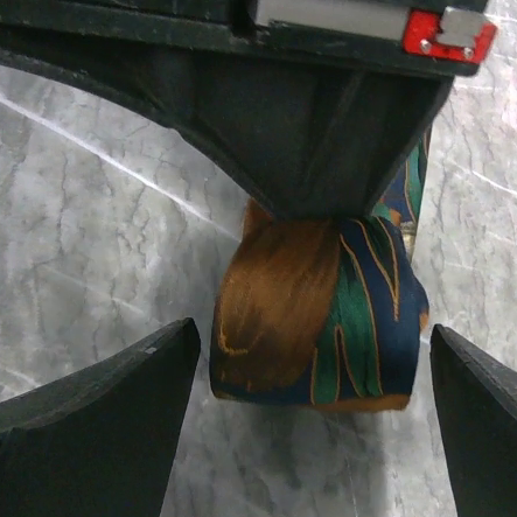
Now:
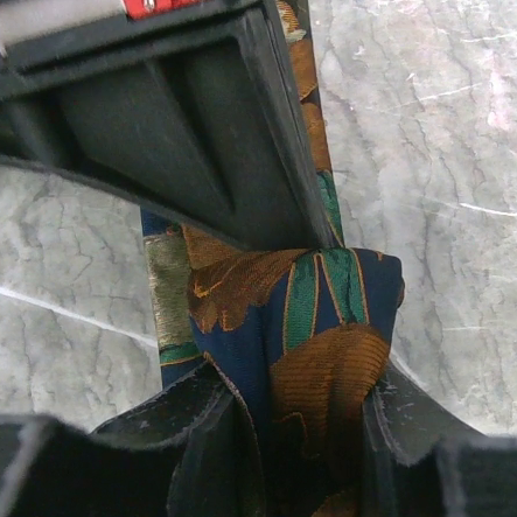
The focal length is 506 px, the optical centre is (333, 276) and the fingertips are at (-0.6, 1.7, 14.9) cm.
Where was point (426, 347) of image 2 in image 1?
[430, 272]
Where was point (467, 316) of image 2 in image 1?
[464, 257]
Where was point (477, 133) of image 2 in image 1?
[493, 124]
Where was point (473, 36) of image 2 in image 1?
[500, 53]
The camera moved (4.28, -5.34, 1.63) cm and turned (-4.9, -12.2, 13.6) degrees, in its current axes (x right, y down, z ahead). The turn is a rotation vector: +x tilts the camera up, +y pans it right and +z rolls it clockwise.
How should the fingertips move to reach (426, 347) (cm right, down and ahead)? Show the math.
In image 1: (430, 272)
Lens distortion: small
Corrected for the turn = (430, 272) rotated by (4.9, 12.2, -13.6) degrees = (539, 189)
Parallax in y = 189 − 347 = -158 px
Pixels from centre = 189 − 276 = -87 px
Depth = (focal length × move down − pixels from centre × move ahead) ÷ parallax = (506 × (-5.34) − (-87) × 1.63) ÷ (-158) = (-2702.04 − (-141.81)) ÷ (-158) = -2560.23 ÷ (-158) = 16.2 cm
Right of the camera = (x − centre x) × depth ÷ focal length = (426 − 333) × 16.2 ÷ 506 = 3.0 cm
Down from the camera = (y − centre y) × depth ÷ focal length = (347 − 276) × 16.2 ÷ 506 = 2.3 cm
Offset = (right, down, depth) − fingertips = (3.0, 2.3, 16.2) − (-0.6, 1.7, 14.9) = (3.6, 0.6, 1.3) cm
Would closing now pinch that exact spot? maybe
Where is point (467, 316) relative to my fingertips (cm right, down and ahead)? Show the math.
In image 1: (464, 257)
Lens distortion: small
Corrected for the turn = (464, 257) rotated by (4.9, 12.2, -13.6) degrees = (574, 164)
Parallax in y = 164 − 316 = -152 px
Pixels from centre = 164 − 276 = -112 px
Depth = (focal length × move down − pixels from centre × move ahead) ÷ parallax = (506 × (-5.34) − (-112) × 1.63) ÷ (-152) = (-2702.04 − (-182.56)) ÷ (-152) = -2519.48 ÷ (-152) = 16.6 cm
Right of the camera = (x − centre x) × depth ÷ focal length = (467 − 333) × 16.6 ÷ 506 = 4.4 cm
Down from the camera = (y − centre y) × depth ÷ focal length = (316 − 276) × 16.6 ÷ 506 = 1.3 cm
Offset = (right, down, depth) − fingertips = (4.4, 1.3, 16.6) − (-0.6, 1.7, 14.9) = (5.0, -0.4, 1.7) cm
Would closing now pinch that exact spot? no
